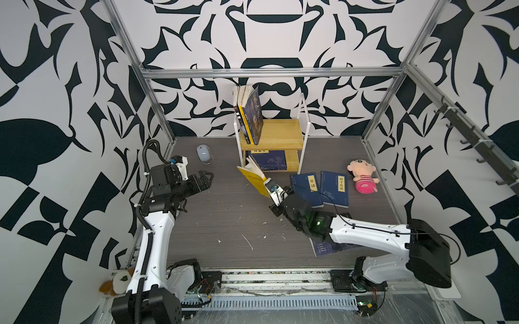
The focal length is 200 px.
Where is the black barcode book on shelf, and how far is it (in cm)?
(235, 89), 84.7 cm
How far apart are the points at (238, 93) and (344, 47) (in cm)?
51.2
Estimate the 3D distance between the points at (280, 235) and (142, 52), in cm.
99.4
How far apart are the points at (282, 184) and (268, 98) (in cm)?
45.9
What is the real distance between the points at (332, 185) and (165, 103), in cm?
98.0
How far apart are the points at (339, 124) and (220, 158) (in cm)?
73.4
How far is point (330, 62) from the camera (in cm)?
94.6
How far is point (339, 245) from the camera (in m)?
0.829
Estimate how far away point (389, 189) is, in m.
1.070
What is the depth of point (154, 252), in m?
0.442
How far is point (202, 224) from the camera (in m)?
0.903
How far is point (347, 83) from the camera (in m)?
1.031
